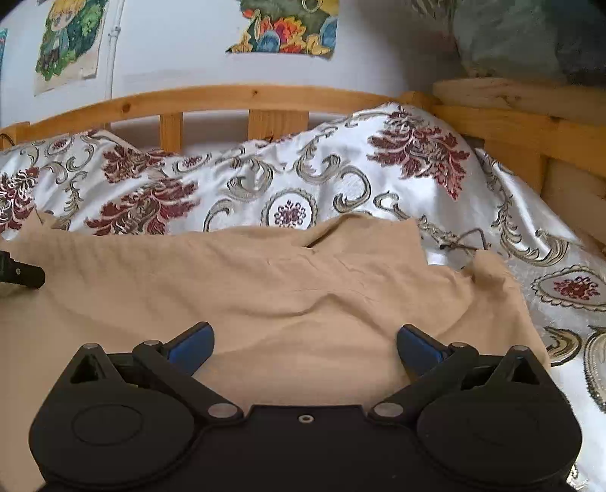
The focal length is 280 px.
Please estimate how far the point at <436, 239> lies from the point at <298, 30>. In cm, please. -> about 56.7 centimeters
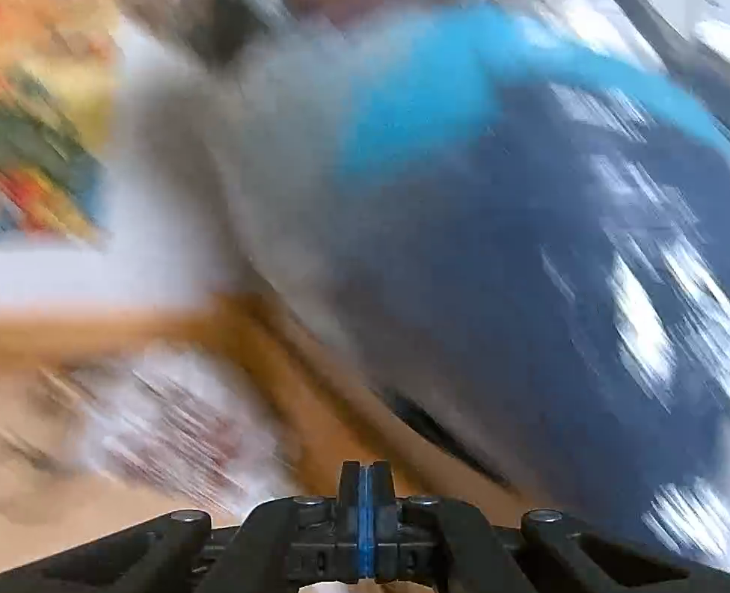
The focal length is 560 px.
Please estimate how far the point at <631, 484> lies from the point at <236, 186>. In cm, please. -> about 38.9 centimeters
